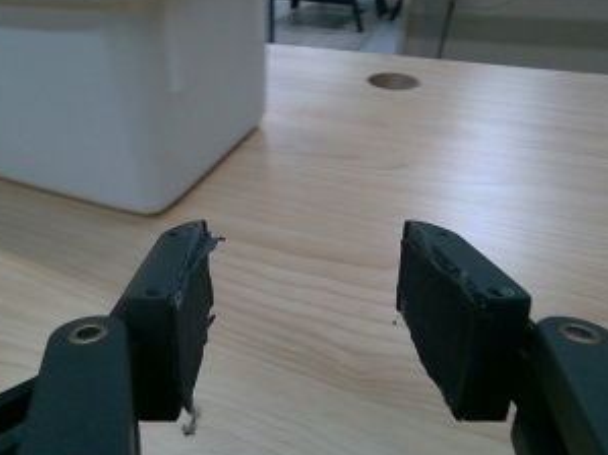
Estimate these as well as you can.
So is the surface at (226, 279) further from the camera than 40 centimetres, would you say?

nope

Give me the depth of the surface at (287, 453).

14.6 centimetres

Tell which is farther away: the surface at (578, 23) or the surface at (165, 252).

the surface at (578, 23)

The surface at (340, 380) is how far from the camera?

16.8 centimetres

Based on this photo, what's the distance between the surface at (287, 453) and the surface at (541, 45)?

150.5 centimetres

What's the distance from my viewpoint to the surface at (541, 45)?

133.7 centimetres

